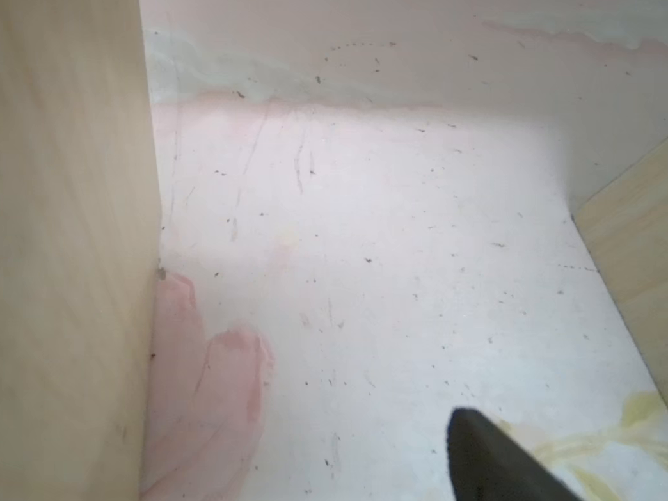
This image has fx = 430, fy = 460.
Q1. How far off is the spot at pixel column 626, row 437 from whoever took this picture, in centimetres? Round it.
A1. about 23 centimetres

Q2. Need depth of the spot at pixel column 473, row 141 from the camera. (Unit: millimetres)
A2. about 304 millimetres

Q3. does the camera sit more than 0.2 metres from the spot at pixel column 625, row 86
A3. yep

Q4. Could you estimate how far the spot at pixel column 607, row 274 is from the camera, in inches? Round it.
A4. about 11 inches

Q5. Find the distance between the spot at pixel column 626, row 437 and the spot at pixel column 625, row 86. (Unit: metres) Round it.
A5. about 0.26 metres

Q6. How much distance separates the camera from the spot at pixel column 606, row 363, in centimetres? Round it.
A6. about 25 centimetres

